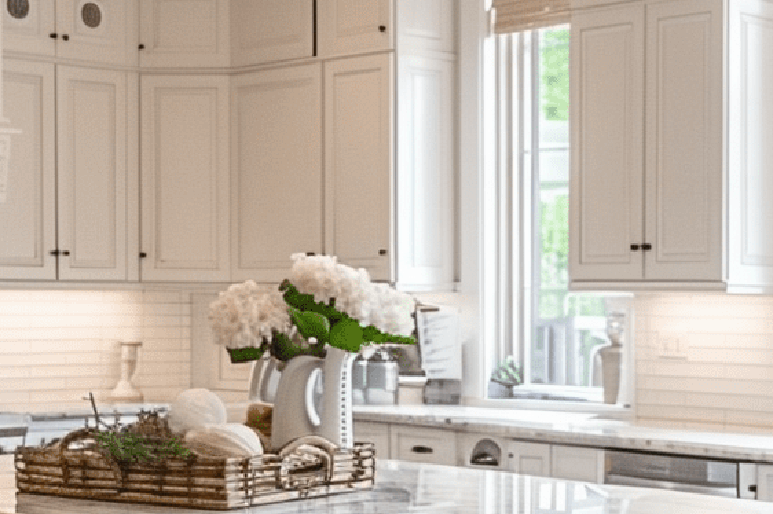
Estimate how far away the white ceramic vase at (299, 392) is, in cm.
370.1
